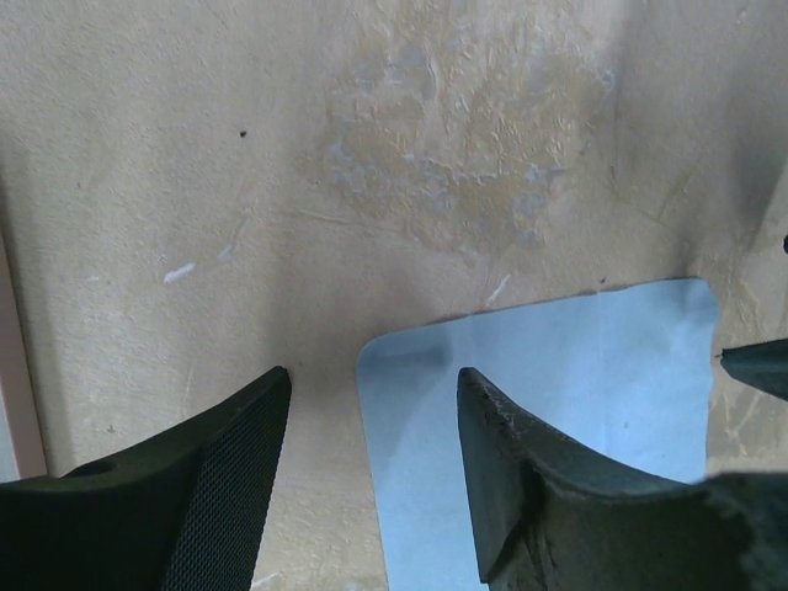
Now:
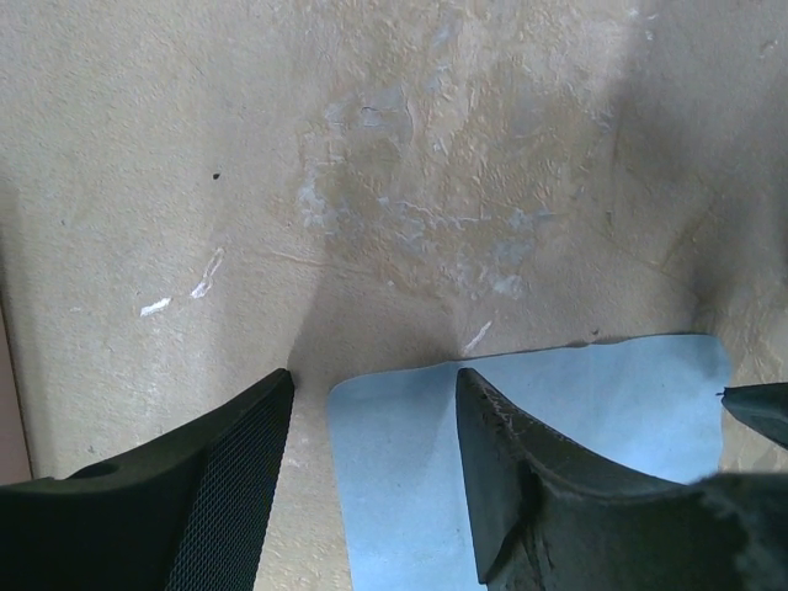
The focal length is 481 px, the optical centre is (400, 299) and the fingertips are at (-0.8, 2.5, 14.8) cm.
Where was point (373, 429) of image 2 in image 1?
[402, 386]
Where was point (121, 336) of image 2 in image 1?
[143, 305]
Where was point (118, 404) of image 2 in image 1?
[140, 378]
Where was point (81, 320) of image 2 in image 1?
[100, 290]
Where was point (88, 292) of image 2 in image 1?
[106, 259]
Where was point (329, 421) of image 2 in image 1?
[359, 382]
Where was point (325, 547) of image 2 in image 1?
[355, 512]
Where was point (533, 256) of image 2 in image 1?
[547, 209]
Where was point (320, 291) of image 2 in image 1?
[348, 249]
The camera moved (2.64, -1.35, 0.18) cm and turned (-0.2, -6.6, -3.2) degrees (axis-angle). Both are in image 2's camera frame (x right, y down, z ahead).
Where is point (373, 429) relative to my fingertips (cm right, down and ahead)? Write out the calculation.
Same point in image 1: (402, 386)
Lens distortion: small
With the camera's turn undone = (402, 386) rotated by (0.2, 6.6, 3.2) degrees = (453, 386)
Parallax in x = 453 - 373 = 80 px
Pixels from centre = 453 - 400 = 53 px
Depth = (focal length * move right - pixels from centre * move ahead) / parallax = (481 * 2.64 - 53 * 0.18) / 80 = (1269.84 - 9.54) / 80 = 1260.3 / 80 = 15.8 cm
Right of the camera = (x - centre x) * depth / focal length = (373 - 400) * 15.8 / 481 = -0.9 cm
Down from the camera = (y - centre y) * depth / focal length = (429 - 299) * 15.8 / 481 = 4.3 cm
Offset = (right, down, depth) - fingertips = (-0.9, 4.3, 15.8) - (-0.8, 2.5, 14.8) = (-0.1, 1.8, 1.0) cm
Between the fingers? no
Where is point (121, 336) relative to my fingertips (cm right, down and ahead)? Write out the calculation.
Same point in image 1: (143, 305)
Lens distortion: small
With the camera's turn undone = (143, 305) rotated by (0.2, 6.6, 3.2) degrees = (210, 291)
Parallax in x = 210 - 121 = 89 px
Pixels from centre = 210 - 400 = -190 px
Depth = (focal length * move right - pixels from centre * move ahead) / parallax = (481 * 2.64 - (-190) * 0.18) / 89 = (1269.84 - (-34.2)) / 89 = 1304.04 / 89 = 14.7 cm
Right of the camera = (x - centre x) * depth / focal length = (121 - 400) * 14.7 / 481 = -8.5 cm
Down from the camera = (y - centre y) * depth / focal length = (336 - 299) * 14.7 / 481 = 1.1 cm
Offset = (right, down, depth) - fingertips = (-8.5, 1.1, 14.7) - (-0.8, 2.5, 14.8) = (-7.7, -1.4, -0.1) cm
Between the fingers? no
